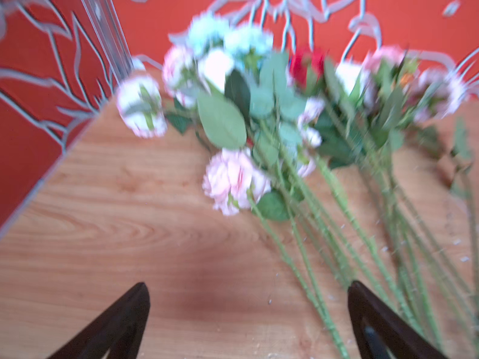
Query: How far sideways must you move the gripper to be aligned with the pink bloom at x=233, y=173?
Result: Best guess: 1.2 cm left.
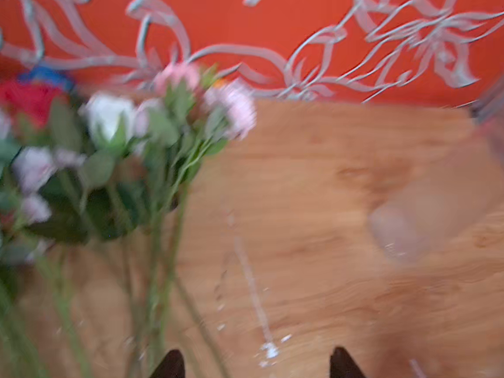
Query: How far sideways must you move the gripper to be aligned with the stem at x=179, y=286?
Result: Best guess: 7.9 cm left.
